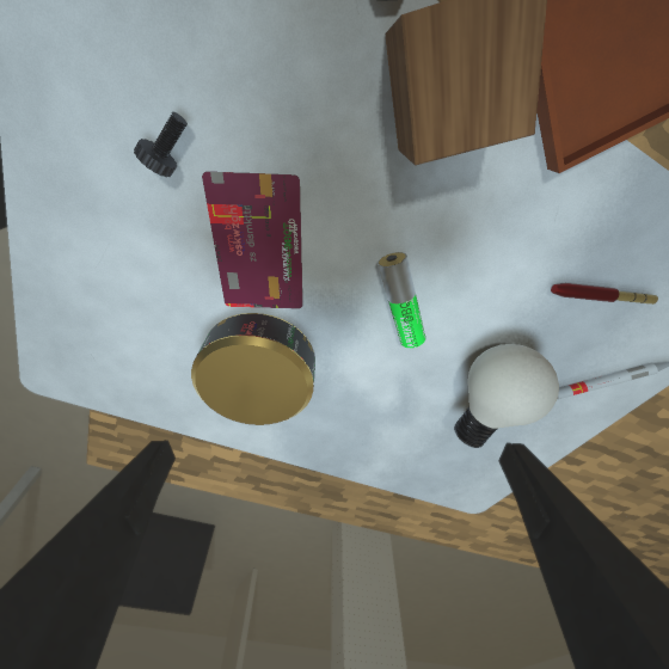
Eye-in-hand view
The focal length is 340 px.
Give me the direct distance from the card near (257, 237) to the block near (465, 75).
About 13.1 cm.

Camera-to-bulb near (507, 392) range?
Approximately 21.6 cm.

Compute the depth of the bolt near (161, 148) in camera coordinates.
It's roughly 16.8 cm from the lens.

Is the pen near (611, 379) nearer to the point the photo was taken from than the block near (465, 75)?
nope

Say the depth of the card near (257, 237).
20.6 cm, roughly.

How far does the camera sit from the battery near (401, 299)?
Its depth is about 21.1 cm.

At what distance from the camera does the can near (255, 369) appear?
Estimated at 22.3 cm.

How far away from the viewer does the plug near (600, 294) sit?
It's 21.9 cm away.

